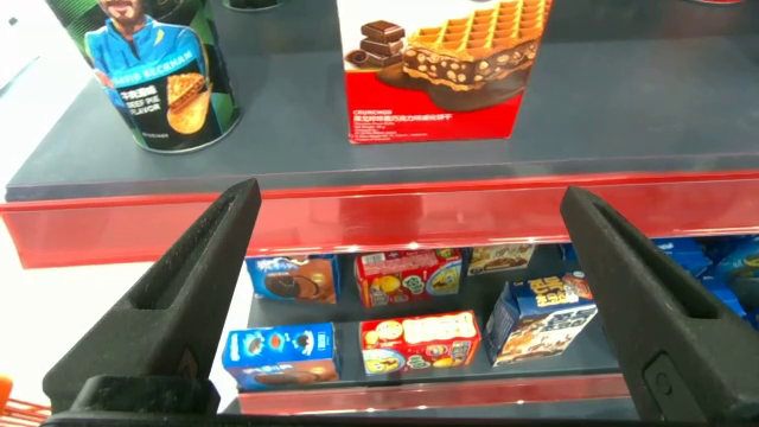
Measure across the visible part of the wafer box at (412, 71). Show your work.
Actual size ≈ 9.1 cm
Endpoints: (345, 71), (529, 71)
Apparent size = 529 − 345 = 184 px
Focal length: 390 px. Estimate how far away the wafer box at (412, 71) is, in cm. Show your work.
Depth = focal length × actual size / apparent size = 390 × 9.1 / 184 = 19.3 cm
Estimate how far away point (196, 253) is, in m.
0.094
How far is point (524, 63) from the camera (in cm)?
18.9
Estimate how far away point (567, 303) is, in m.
0.414
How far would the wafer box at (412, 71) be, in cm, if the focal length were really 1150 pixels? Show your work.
Depth = focal length × actual size / apparent size = 1150 × 9.1 / 184 = 56.9 cm
